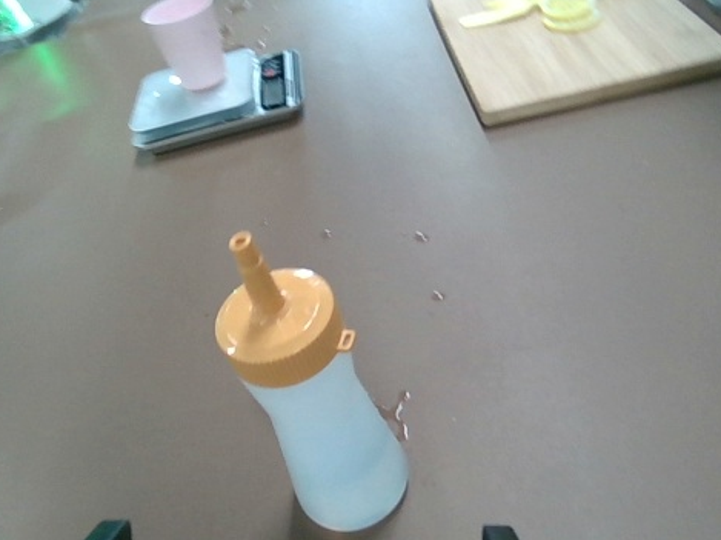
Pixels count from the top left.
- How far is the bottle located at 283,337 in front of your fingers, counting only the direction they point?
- 8.1 cm.
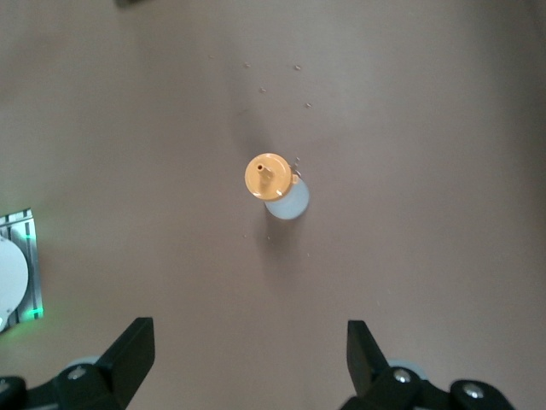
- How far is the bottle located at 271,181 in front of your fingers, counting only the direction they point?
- 21.0 cm.
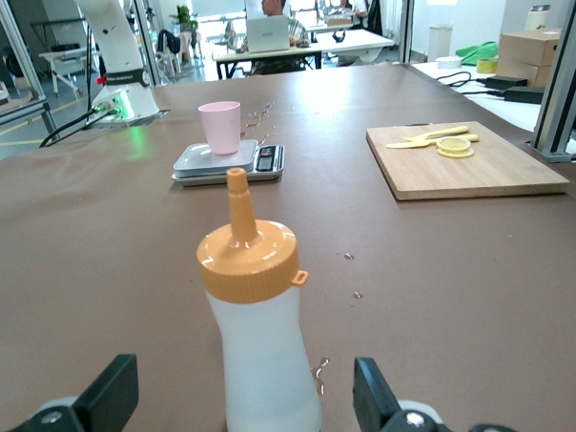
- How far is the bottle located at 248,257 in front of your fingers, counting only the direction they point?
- 2.1 cm.
